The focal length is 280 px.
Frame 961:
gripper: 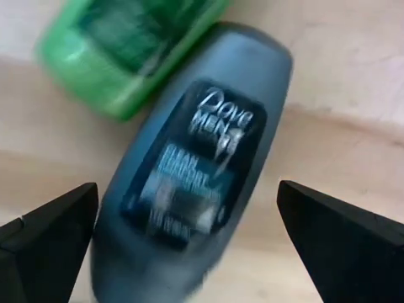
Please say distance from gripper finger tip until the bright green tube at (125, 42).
2.5 inches.
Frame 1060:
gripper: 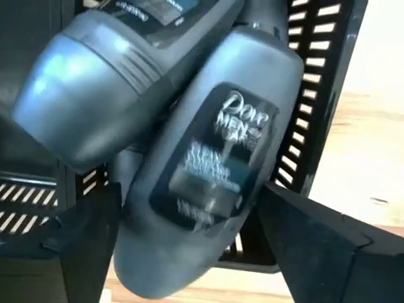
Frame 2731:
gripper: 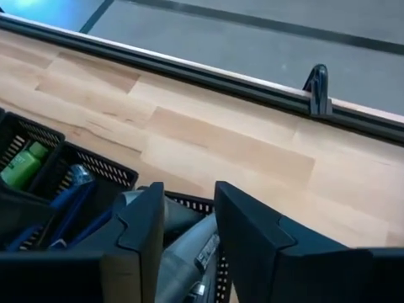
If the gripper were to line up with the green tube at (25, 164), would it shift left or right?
Left.
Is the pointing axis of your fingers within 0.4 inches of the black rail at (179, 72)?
No.
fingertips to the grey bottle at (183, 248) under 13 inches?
Yes.
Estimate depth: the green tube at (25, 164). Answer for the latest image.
14.4 inches.
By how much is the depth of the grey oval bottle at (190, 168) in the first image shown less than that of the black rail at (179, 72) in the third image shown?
13.4 inches.
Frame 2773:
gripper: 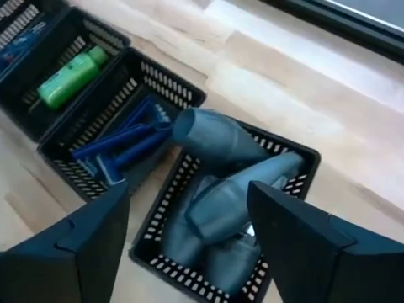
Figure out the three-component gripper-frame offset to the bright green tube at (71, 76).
Left by 5.3 inches, up by 0.9 inches and forward by 10.2 inches.
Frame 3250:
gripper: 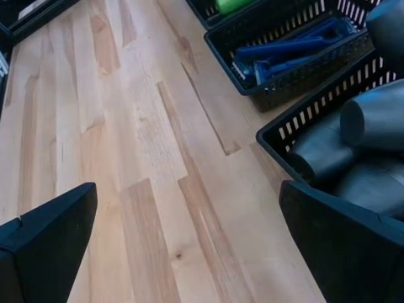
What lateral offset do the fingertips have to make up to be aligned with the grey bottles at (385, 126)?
Right by 4.6 inches.
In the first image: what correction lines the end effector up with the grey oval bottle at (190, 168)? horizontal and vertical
Left by 0.2 inches and up by 1.0 inches.
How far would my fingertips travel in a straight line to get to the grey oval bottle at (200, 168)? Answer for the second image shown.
1.1 inches.
